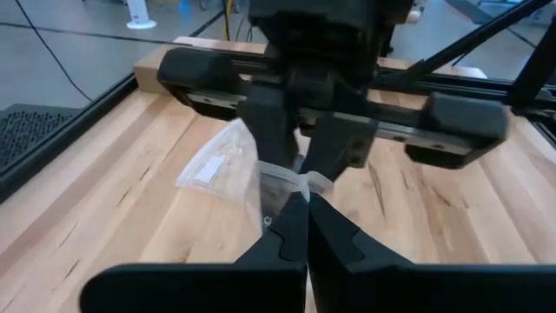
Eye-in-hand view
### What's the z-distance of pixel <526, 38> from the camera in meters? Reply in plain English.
Looks like 3.112 meters.

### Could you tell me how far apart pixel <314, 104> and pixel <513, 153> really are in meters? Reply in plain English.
Approximately 0.443 meters.

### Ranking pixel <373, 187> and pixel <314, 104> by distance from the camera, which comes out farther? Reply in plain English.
Pixel <373, 187> is the more distant one.

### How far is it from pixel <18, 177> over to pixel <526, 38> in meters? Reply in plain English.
About 4.352 meters apart.

